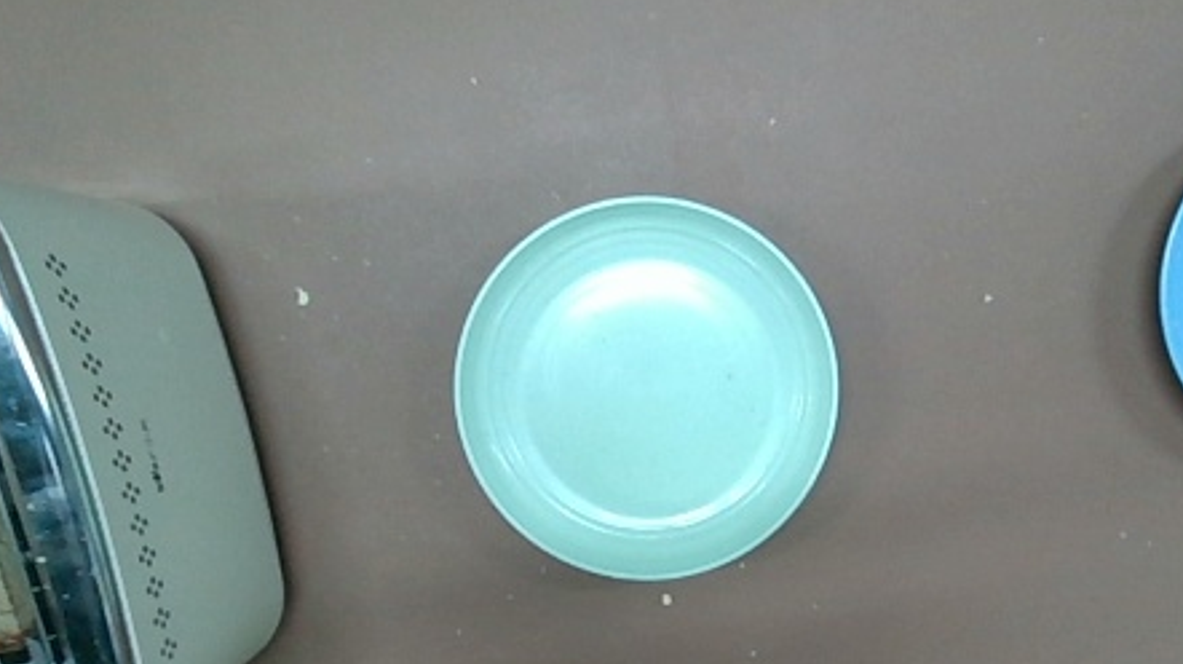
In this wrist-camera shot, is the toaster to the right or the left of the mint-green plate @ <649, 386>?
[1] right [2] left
[2] left
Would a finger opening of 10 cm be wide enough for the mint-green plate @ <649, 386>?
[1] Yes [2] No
[2] No
